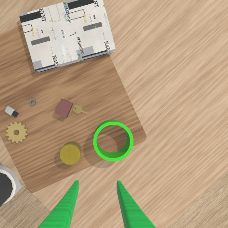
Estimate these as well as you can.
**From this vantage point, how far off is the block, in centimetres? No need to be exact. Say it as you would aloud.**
Forty-two centimetres.

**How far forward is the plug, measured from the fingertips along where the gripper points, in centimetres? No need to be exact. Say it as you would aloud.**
Thirty centimetres.

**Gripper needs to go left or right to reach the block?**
Left.

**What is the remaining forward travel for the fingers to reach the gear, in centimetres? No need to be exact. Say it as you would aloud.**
Thirty centimetres.

